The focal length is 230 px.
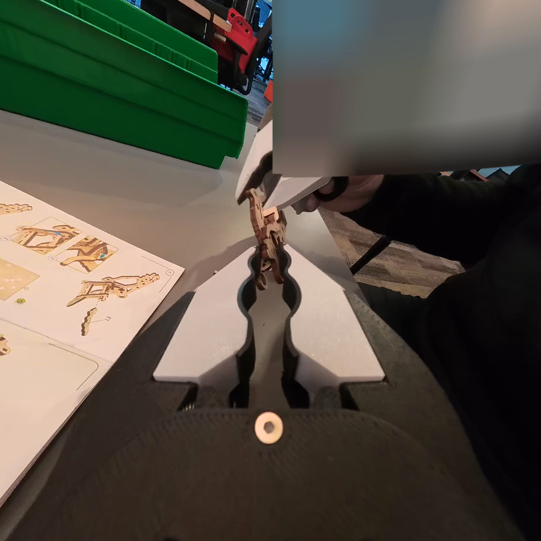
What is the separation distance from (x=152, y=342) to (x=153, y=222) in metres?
0.182

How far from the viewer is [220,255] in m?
0.234

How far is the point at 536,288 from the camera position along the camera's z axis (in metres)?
0.179

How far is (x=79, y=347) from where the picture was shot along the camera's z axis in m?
0.133

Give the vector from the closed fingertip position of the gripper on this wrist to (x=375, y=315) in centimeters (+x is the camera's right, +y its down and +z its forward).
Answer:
(3.8, 3.2, -6.9)

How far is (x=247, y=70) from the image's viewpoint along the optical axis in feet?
6.342

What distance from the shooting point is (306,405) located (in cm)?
17.3

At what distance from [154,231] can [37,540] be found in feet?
0.678

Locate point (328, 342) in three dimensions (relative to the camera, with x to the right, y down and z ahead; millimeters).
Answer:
(19, 23, 73)

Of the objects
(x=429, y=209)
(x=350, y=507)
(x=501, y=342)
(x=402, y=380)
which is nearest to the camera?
(x=350, y=507)

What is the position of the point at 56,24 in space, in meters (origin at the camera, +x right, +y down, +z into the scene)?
(-0.177, -0.203, 0.188)

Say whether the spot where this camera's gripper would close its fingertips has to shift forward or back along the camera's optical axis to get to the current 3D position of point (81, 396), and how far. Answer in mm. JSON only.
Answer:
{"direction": "back", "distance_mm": 37}

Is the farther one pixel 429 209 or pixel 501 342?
pixel 429 209

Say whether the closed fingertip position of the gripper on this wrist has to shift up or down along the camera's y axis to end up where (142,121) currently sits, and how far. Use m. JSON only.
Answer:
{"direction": "up", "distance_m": 0.157}

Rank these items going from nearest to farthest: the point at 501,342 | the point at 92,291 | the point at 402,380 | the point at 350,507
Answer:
1. the point at 350,507
2. the point at 402,380
3. the point at 92,291
4. the point at 501,342

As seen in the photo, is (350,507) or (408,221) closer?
(350,507)

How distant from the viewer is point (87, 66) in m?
0.213

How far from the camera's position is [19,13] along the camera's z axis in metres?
0.179

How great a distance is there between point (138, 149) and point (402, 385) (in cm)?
35.3

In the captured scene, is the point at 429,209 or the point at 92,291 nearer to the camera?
the point at 92,291

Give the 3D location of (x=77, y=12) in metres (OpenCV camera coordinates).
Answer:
(-0.260, -0.347, 0.305)

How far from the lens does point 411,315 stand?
31.9 centimetres

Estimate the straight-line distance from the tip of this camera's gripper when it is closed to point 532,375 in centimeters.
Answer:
21.2

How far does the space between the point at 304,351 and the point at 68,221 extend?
0.708ft

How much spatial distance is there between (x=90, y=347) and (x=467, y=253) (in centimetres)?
42.8

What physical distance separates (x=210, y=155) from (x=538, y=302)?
0.375 m

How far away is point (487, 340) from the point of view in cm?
20.0
